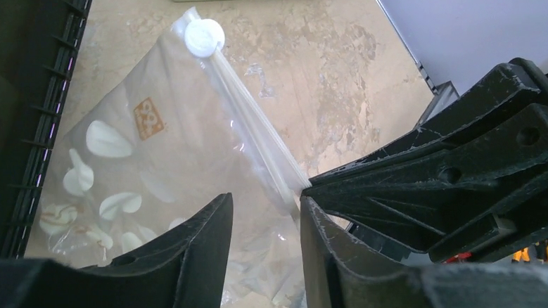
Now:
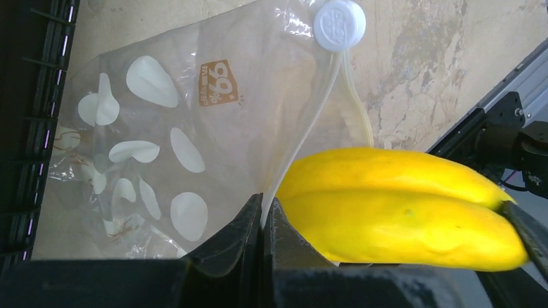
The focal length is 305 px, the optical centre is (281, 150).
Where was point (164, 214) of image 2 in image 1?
hidden
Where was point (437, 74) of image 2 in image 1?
[357, 134]
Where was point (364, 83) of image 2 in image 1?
[299, 147]
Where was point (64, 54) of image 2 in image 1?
[51, 136]
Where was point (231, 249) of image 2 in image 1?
on the gripper
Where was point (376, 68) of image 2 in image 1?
[306, 135]
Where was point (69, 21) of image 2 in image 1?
[57, 113]
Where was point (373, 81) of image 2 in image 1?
[306, 145]
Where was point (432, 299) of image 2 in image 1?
on the gripper
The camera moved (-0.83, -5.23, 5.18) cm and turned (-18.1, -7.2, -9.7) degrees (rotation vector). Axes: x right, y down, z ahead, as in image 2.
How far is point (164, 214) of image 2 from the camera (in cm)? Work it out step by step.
In image 1: hidden, so can't triangulate
Depth by eye ~ 31.2 cm
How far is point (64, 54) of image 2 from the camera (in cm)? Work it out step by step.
In image 1: (51, 136)
Lens distortion: small
Corrected for the turn = (51, 136) rotated by (18.1, 7.2, 9.7) degrees = (104, 4)
Shift in y = 4 - 54 = -50 px
Pixels from centre = 4 - 150 = -146 px
Depth = (focal length * move down - pixels from centre * move ahead) / shift = (305 * (-5.23) - (-146) * 5.18) / (-50) = (-1595.15 - (-756.28)) / (-50) = -838.87 / (-50) = 16.8 cm
